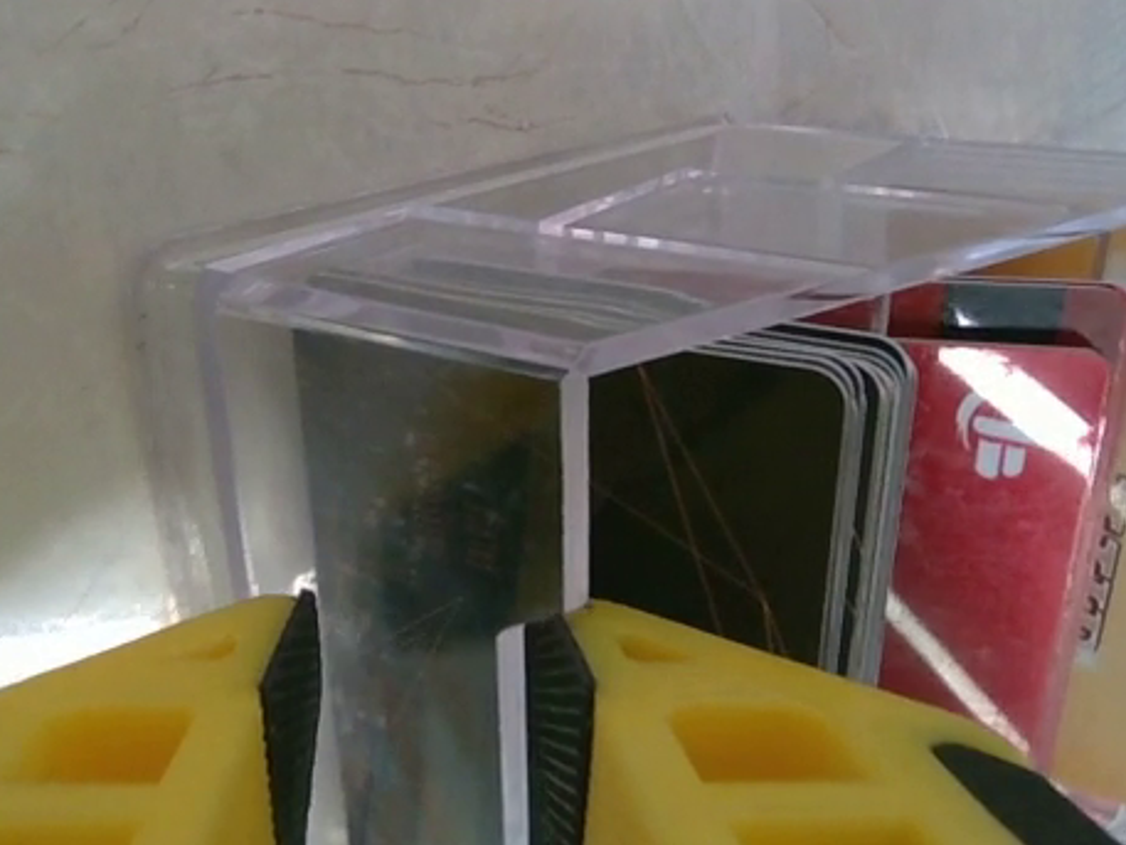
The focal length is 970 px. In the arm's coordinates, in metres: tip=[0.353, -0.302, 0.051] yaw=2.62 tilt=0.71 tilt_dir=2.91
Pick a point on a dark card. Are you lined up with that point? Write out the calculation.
Dark card: at (733, 501)
Going straight down, the gripper lands at: (430, 647)
Offset right in the picture ≈ 0.027 m
Offset up in the picture ≈ 0.012 m
Picture right, in the arm's axes = (cos(yaw), sin(yaw)) = (cos(2.62), sin(2.62)) = (-0.867, 0.498)
Picture up, in the arm's axes = (-sin(yaw), cos(yaw)) = (-0.498, -0.867)
Move = offset right × picture right + offset up × picture up = 0.027 × (-0.867, 0.498) + 0.012 × (-0.498, -0.867) = (-0.029, 0.003) m
New position = tip + move = (0.353, -0.302) + (-0.029, 0.003) = (0.324, -0.299) m
Length of the move = √((-0.029)² + 0.003²) = 0.029 m
Lined up (within 0.02 m)? 0.029 ≥ 0.02, so no
